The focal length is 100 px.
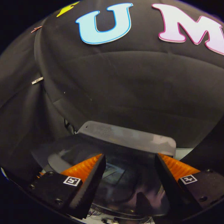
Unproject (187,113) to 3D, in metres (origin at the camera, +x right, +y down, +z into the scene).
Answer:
(0.399, 0.002, 0.442)

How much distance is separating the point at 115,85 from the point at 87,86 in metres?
0.188

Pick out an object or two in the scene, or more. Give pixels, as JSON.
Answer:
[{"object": "grey panel", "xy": [128, 137]}]

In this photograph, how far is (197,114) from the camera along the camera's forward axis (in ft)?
1.348

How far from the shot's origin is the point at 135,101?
55.0cm

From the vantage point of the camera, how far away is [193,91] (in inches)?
13.99

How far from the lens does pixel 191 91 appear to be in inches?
14.31

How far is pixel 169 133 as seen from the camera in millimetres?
598

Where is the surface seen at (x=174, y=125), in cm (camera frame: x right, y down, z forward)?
(38.0, 9.6, 53.4)

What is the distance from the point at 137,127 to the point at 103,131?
42.4 centimetres

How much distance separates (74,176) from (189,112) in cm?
57.8

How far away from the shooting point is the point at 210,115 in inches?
14.45

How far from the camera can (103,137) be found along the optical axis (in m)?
0.302

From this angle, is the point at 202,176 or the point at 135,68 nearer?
the point at 202,176

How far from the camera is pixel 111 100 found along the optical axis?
61.2cm

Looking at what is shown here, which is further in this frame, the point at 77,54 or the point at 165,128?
the point at 165,128

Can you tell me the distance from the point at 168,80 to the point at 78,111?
0.713 metres

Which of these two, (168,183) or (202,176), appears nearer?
(202,176)
